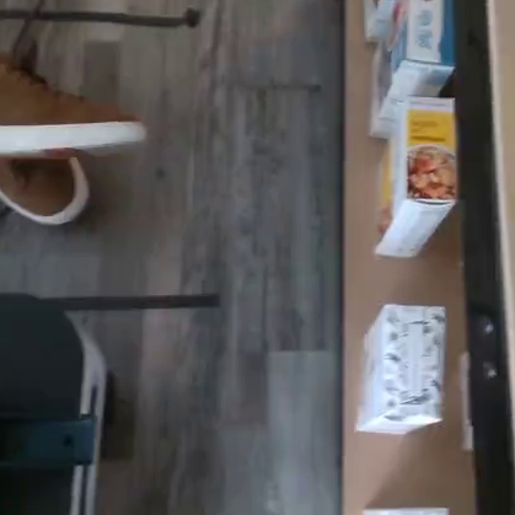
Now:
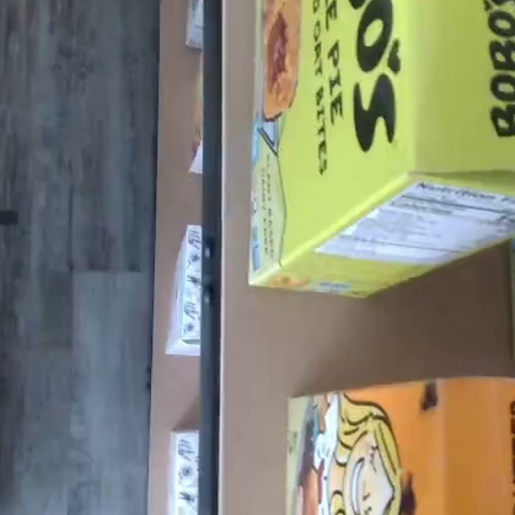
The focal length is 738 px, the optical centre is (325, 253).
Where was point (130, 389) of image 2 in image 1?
[321, 466]
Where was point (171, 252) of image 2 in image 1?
[359, 332]
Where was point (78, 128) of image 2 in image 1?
[271, 217]
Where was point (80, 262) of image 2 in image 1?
[274, 342]
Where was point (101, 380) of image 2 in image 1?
[294, 456]
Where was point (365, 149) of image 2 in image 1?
out of view
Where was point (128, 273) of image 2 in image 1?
[317, 352]
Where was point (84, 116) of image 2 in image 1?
[276, 206]
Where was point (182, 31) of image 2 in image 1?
[365, 123]
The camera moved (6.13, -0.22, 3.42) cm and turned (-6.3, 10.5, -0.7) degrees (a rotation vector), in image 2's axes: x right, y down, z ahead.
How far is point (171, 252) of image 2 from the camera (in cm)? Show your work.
In image 1: (359, 332)
Lens distortion: small
Without the rotation = (359, 332) rotated by (6.3, -10.5, 0.7) degrees = (223, 250)
Shift in x = 223 - 171 = 52 px
Pixels from centre = 223 - 325 = -102 px
Depth = (focal length * move right - pixels from centre * move ahead) / shift = (738 * 6.13 - (-102) * 3.42) / 52 = (4523.94 - (-348.84)) / 52 = 4872.78 / 52 = 93.7 cm
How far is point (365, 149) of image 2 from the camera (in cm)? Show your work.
In image 1: out of view, so can't triangulate
Depth by eye ~ 18.0 cm
